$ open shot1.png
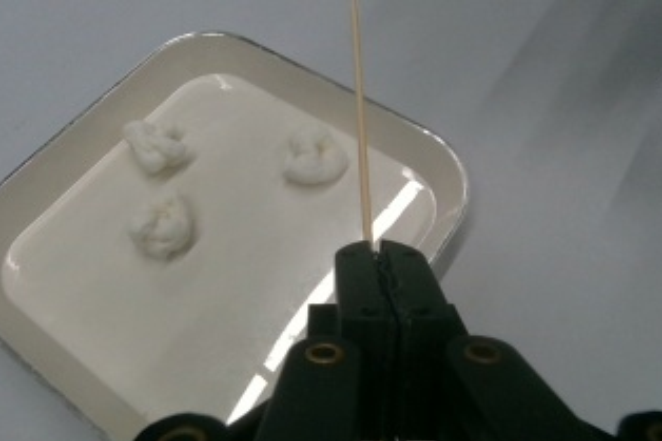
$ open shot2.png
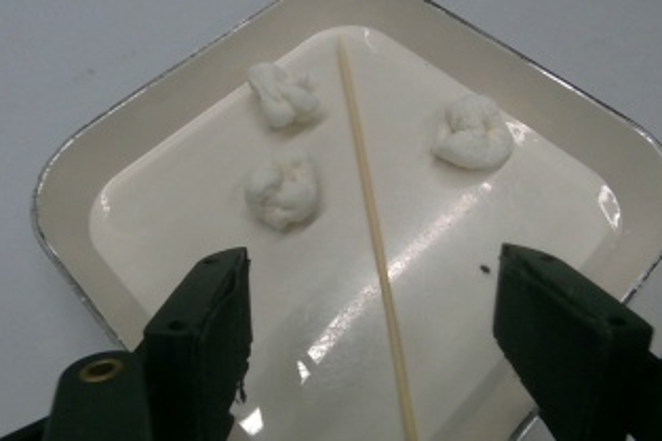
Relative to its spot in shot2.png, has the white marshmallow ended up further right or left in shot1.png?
left
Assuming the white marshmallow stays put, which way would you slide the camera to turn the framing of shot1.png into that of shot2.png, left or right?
left
